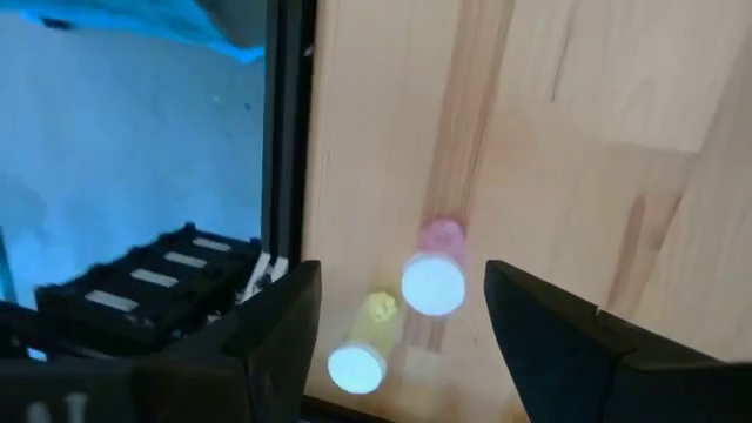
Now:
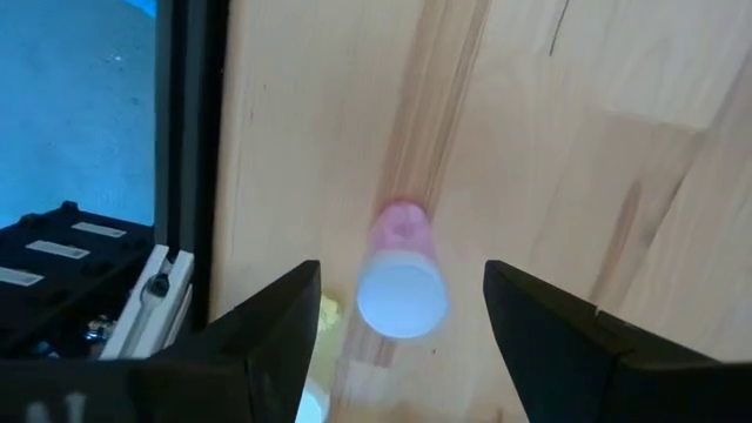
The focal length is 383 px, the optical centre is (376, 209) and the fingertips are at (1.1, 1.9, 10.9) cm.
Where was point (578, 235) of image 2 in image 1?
[592, 243]
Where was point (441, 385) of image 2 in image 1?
[483, 371]
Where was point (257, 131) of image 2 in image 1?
[334, 168]
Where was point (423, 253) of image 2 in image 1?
[453, 257]
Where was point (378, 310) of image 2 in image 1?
[424, 304]
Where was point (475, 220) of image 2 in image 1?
[502, 232]
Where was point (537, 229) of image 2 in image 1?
[555, 239]
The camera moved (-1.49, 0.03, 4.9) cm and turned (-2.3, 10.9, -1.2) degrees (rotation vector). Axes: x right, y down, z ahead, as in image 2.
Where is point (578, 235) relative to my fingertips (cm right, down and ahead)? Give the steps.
Same point in image 1: (592, 243)
Lens distortion: small
With the camera's turn undone = (592, 243) rotated by (2.3, -10.9, 1.2) degrees = (503, 229)
Parallax in x = 503 - 578 = -75 px
Pixels from centre = 503 - 376 = 127 px
Depth = (focal length * move right - pixels from centre * move ahead) / parallax = (383 * (-1.49) - 127 * 4.9) / (-75) = (-570.67 - 622.3) / (-75) = -1192.97 / (-75) = 15.9 cm
Right of the camera = (x - centre x) * depth / focal length = (578 - 376) * 15.9 / 383 = 8.4 cm
Down from the camera = (y - centre y) * depth / focal length = (235 - 209) * 15.9 / 383 = 1.1 cm
From the fingertips = (right, down, depth) - fingertips = (8.4, 1.1, 15.9) - (1.1, 1.9, 10.9) = (7.3, -0.8, 5.0) cm
If I closed now, would that point be between the fingertips? no
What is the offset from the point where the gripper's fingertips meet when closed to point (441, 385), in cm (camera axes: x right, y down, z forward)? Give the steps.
Same point in image 1: (483, 371)
Lens distortion: small
With the camera's turn undone = (483, 371) rotated by (2.3, -10.9, 1.2) degrees = (403, 350)
Parallax in x = 403 - 441 = -38 px
Pixels from centre = 403 - 376 = 27 px
Depth = (focal length * move right - pixels from centre * move ahead) / parallax = (383 * (-1.49) - 27 * 4.9) / (-38) = (-570.67 - 132.3) / (-38) = -702.97 / (-38) = 18.5 cm
Right of the camera = (x - centre x) * depth / focal length = (441 - 376) * 18.5 / 383 = 3.1 cm
Down from the camera = (y - centre y) * depth / focal length = (385 - 209) * 18.5 / 383 = 8.5 cm
From the fingertips = (right, down, depth) - fingertips = (3.1, 8.5, 18.5) - (1.1, 1.9, 10.9) = (2.0, 6.6, 7.6) cm
If I closed now, would that point be between the fingertips? no
